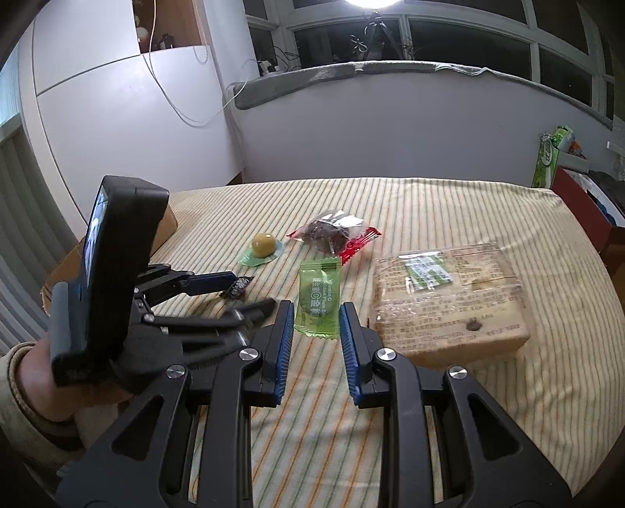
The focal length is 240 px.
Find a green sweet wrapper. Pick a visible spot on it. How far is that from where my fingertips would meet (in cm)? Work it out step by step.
Where the fingertips would meet: at (315, 313), depth ≈ 12.9 cm
Green sweet wrapper: at (320, 276), depth ≈ 13.1 cm
Forward = object depth - fingertip depth = 13.1 - 12.9 = 0.2 cm
Right of the fingertips ≈ 0.2 cm
Down from the fingertips ≈ -2.1 cm
Distance = √(forward² + right² + down²) = √(0.2² + 0.2² + (-2.1)²) = 2.1 cm
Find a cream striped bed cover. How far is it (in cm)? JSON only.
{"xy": [315, 447], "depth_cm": 10.7}
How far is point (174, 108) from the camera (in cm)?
50.5
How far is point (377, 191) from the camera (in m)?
0.31
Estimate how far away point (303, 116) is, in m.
0.68
